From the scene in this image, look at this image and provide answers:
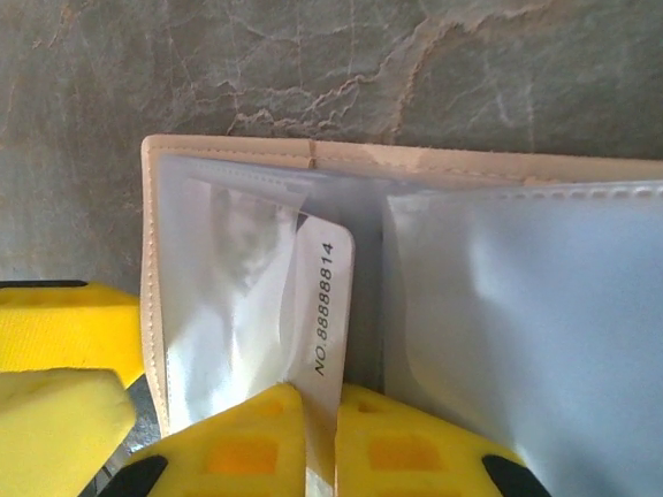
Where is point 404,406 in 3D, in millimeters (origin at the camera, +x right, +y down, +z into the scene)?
(13, 28, 80)

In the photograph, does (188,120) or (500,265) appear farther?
(188,120)

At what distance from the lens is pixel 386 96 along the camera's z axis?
0.080 meters

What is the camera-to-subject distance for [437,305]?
0.073 metres

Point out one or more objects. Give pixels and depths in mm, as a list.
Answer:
- pale card (325, 299): 77 mm

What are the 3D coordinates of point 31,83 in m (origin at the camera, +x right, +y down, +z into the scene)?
(-0.149, -0.082, 0.217)

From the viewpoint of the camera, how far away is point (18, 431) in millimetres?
82

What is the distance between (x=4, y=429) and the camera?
0.080 m

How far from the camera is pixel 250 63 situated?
0.104 m

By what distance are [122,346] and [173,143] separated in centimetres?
6.2

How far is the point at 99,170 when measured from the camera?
0.175 m

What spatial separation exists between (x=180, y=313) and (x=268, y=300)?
4.1 cm

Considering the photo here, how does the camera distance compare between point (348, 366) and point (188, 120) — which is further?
point (188, 120)

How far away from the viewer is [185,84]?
0.405 ft

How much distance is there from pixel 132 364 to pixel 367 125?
0.101 metres

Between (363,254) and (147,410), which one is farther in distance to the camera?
(147,410)

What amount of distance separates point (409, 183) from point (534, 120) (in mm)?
22

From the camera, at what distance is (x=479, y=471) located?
0.061 metres
